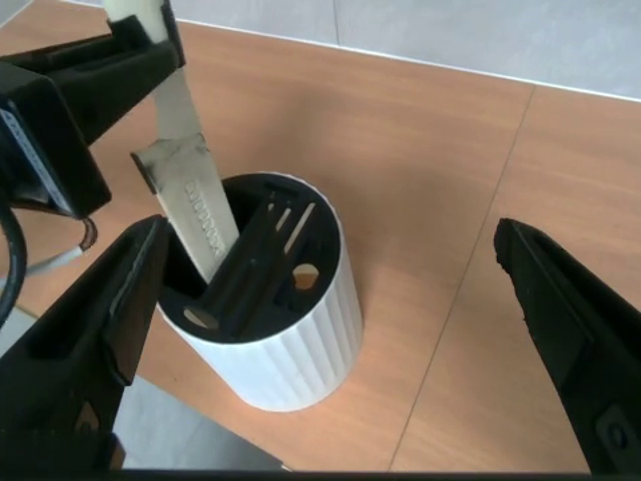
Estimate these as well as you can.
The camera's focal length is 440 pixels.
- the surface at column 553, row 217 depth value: 54.3 cm.
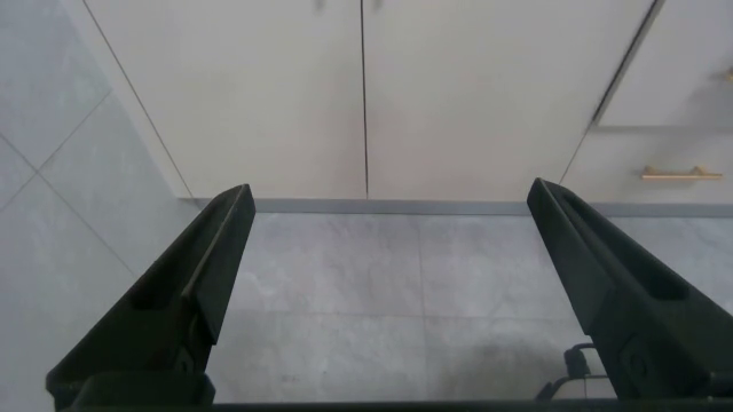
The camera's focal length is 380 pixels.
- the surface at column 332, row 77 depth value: 63.7 cm.
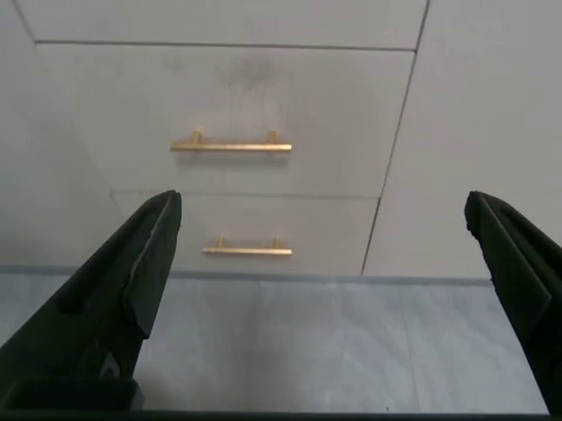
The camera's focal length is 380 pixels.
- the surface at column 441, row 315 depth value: 80.3 cm.
